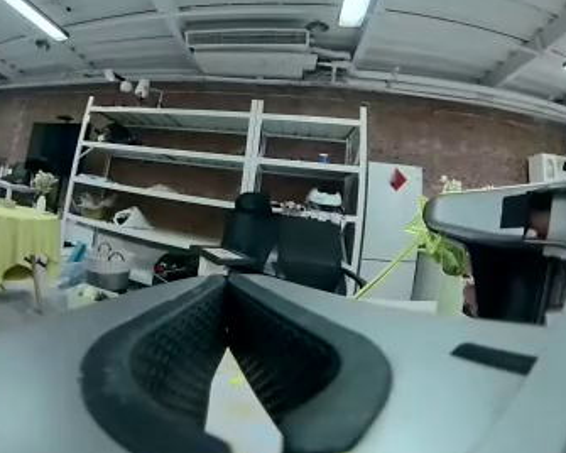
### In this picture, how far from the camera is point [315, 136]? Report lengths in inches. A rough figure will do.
104

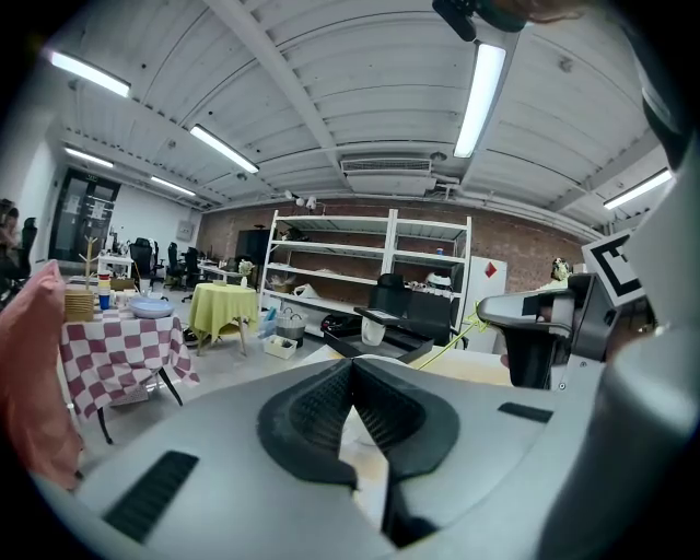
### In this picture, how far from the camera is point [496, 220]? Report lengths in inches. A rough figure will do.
84

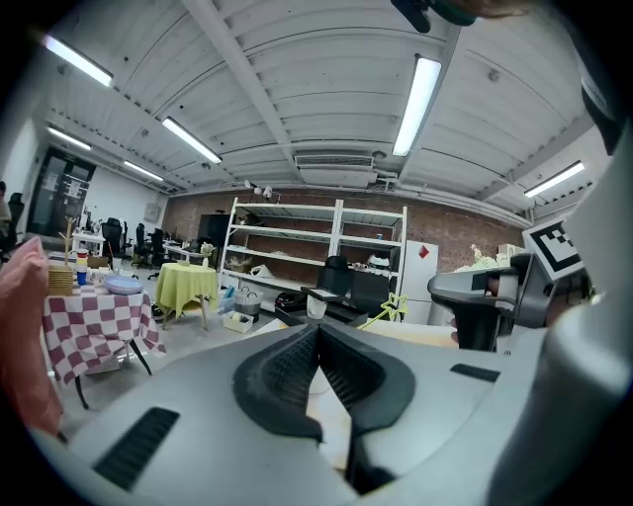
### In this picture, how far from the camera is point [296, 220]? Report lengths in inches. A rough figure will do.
113

